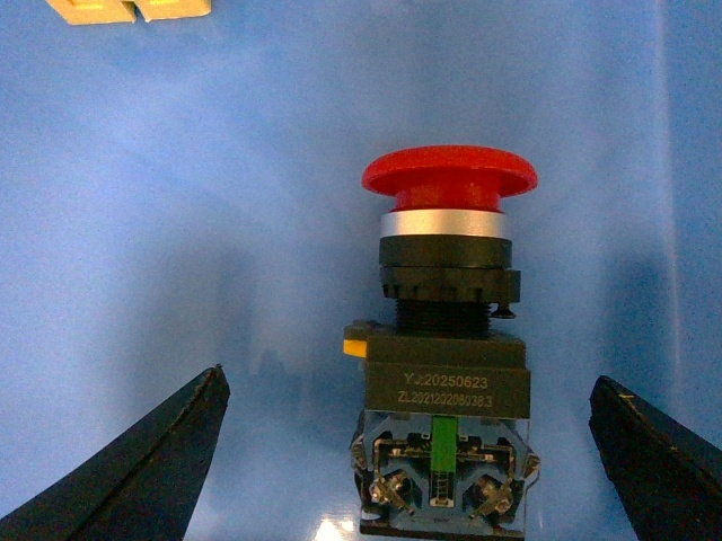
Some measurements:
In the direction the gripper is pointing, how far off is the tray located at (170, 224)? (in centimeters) Along the tool axis, the tray located at (170, 224) sits beyond the tool tip by 3.9 centimeters.
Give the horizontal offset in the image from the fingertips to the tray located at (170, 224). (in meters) The side offset from the fingertips to the tray located at (170, 224) works out to 0.062 meters to the left.
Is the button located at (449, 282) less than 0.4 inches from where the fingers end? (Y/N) N
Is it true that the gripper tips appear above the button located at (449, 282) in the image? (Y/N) N.
